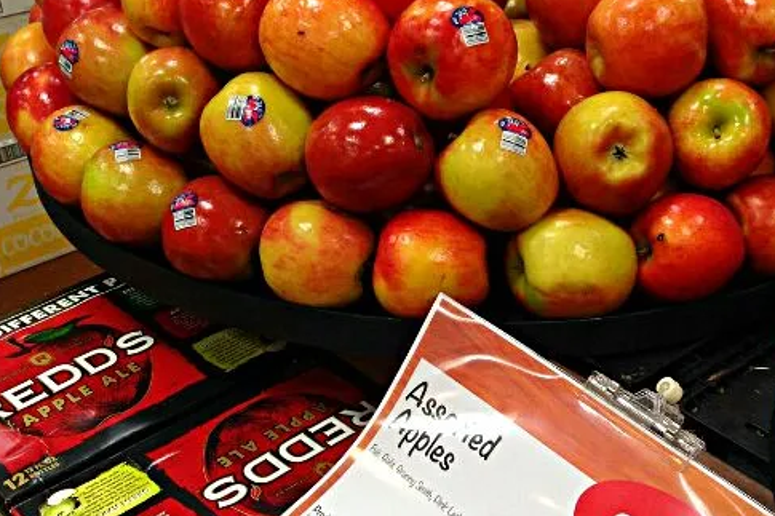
What distance is there between the pile of apples at 430,53 and the produce display stand at 401,333? No need to be exact. Write numbers in words.
Seventeen centimetres.
Estimate the distance that separates point 699,291 and point 345,152. No need to be exact. Write numbers in words.
Twenty-three centimetres.
Could you estimate how far the pile of apples at 430,53 is from the camera? No need to be exact. Write numbers in words.
One hundred centimetres.
the depth at the produce display stand at 401,333? No need to be exact. Write numbers in words.
One hundred three centimetres.
Work out how far point 345,152 is from the camera's viewpoint. No need to be exact. Write numbers in words.
Ninety-nine centimetres.
